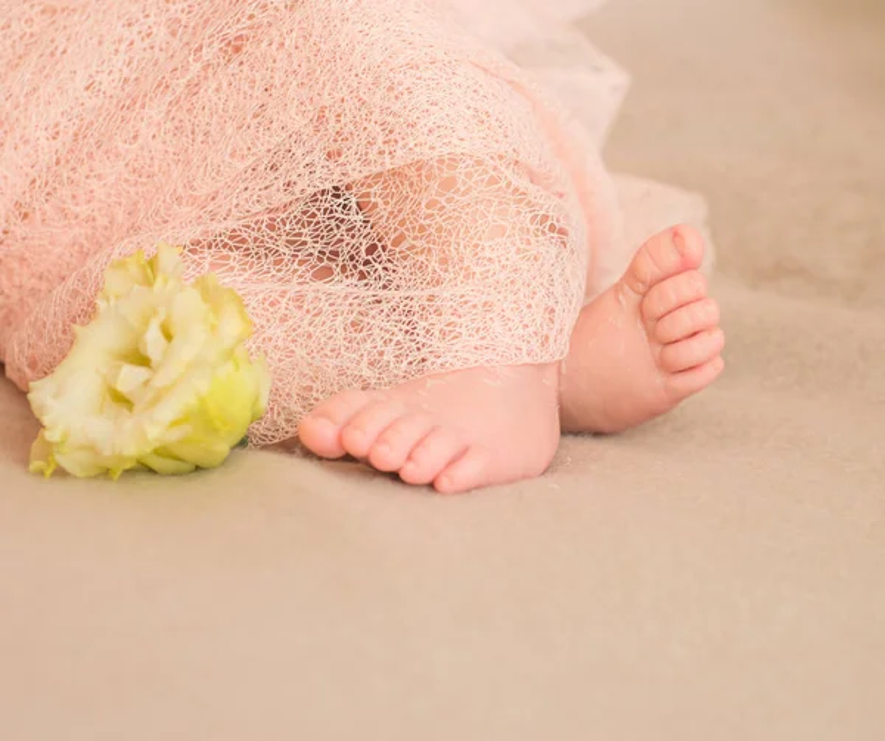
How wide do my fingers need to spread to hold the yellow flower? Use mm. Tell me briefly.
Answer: About 52 mm, judging by the image.
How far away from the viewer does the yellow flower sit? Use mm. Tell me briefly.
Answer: Approximately 322 mm.
